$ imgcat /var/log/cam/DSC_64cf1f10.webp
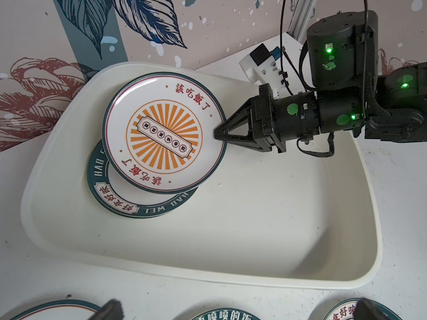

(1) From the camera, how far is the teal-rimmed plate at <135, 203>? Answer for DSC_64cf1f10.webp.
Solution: I'd say 36.3 cm.
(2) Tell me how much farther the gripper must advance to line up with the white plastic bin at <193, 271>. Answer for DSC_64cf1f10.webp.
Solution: Looks like 12.7 cm.
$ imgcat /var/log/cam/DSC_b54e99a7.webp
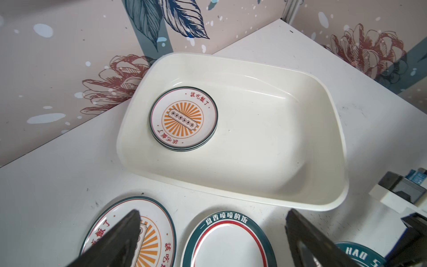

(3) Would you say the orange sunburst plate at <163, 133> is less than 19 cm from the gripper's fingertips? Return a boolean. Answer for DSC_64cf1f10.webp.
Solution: false
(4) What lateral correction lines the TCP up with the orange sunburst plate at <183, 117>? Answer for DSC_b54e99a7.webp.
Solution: 7.4 cm to the left, more or less.
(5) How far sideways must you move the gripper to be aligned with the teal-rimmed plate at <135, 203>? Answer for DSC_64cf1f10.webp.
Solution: Something like 15.1 cm to the left.
